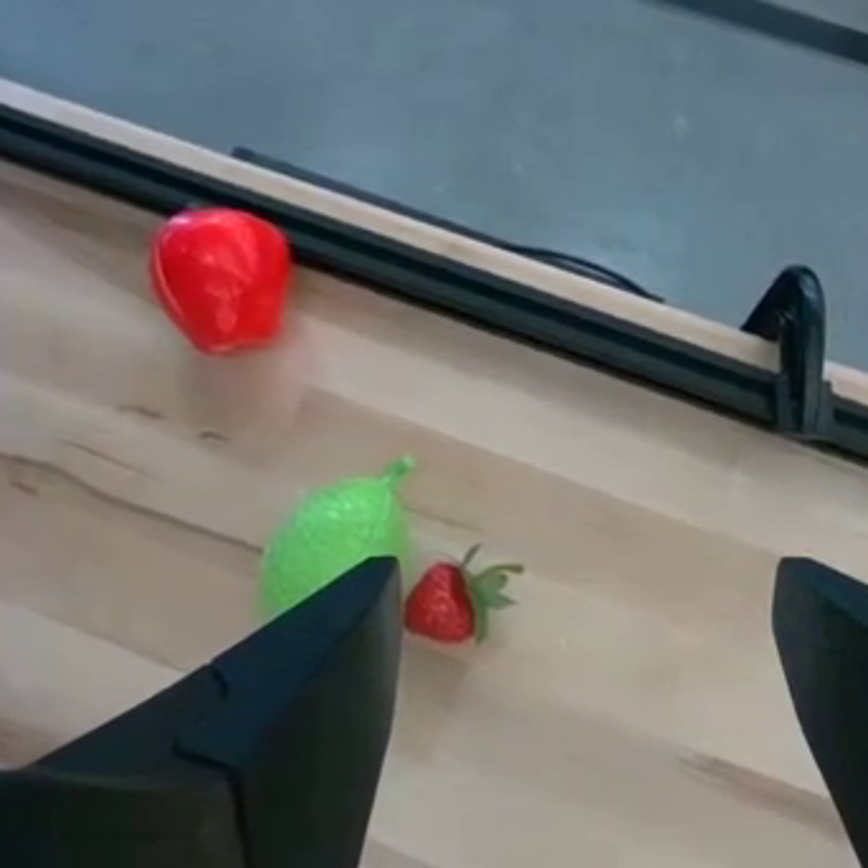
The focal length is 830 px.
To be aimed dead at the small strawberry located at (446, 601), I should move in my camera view down.
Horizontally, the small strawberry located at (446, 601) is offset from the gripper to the left.
